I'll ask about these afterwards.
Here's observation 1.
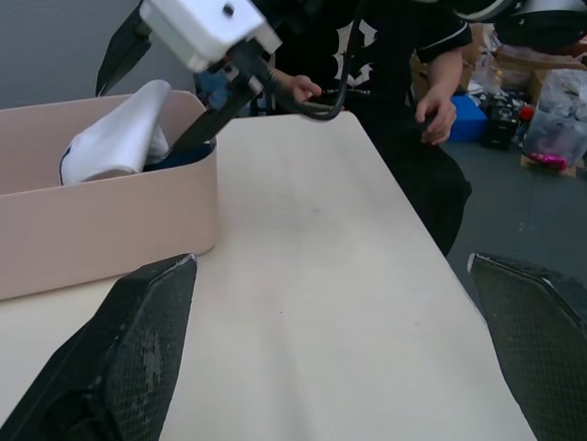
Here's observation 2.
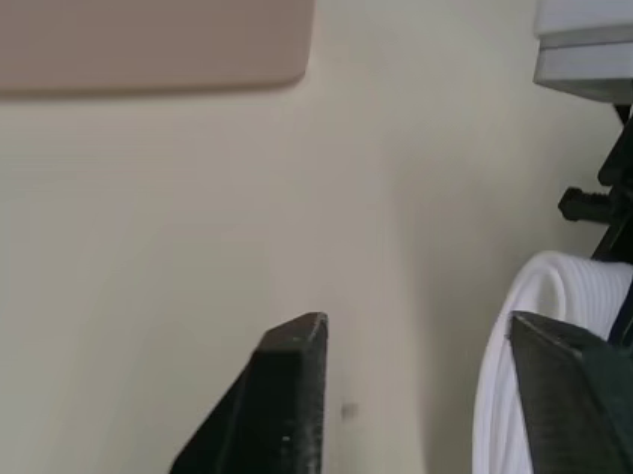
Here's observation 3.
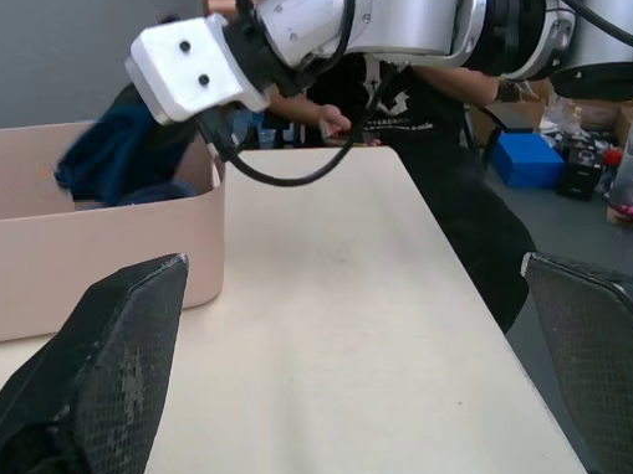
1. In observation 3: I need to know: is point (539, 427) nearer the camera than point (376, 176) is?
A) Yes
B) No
A
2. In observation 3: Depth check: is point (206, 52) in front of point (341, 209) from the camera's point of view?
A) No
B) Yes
B
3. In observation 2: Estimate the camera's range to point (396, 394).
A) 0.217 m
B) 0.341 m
A
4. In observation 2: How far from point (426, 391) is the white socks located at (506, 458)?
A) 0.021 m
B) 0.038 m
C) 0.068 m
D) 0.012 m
C
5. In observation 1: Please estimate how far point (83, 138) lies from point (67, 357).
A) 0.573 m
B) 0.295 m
B
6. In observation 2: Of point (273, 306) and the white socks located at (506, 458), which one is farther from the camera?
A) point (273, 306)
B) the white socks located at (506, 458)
A
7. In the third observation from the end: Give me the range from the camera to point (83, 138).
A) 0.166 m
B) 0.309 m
B
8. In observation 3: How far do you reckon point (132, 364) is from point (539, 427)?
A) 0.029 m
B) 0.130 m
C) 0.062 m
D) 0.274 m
D
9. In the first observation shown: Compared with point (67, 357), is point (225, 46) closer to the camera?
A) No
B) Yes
A
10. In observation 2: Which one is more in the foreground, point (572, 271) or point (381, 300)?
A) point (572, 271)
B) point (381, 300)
A
